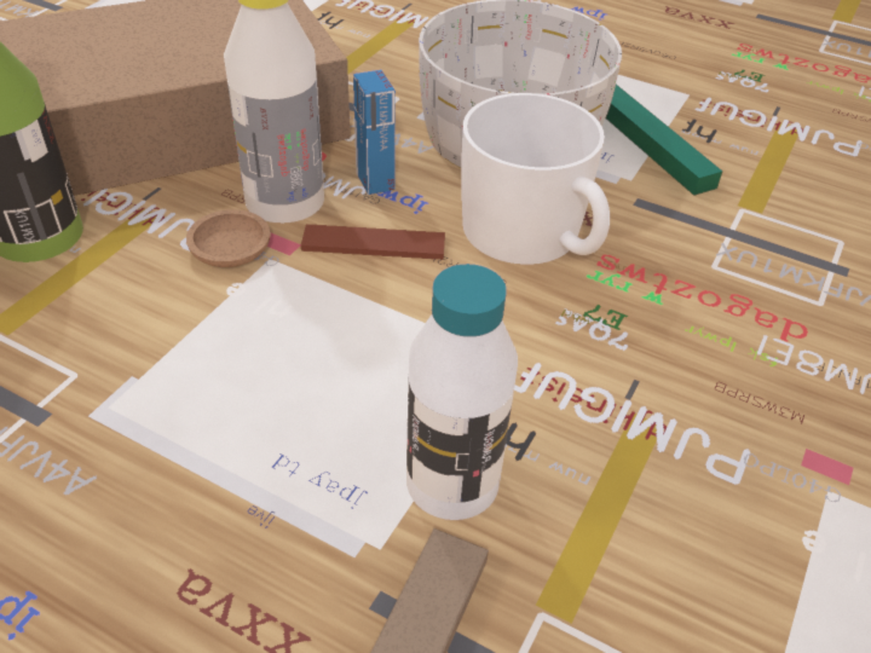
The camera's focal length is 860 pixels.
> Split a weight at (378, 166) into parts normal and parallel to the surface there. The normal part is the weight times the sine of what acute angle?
around 0°
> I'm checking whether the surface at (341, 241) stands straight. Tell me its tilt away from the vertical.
around 89°
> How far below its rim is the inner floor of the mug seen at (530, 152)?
around 3 inches
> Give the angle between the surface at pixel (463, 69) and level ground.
around 80°
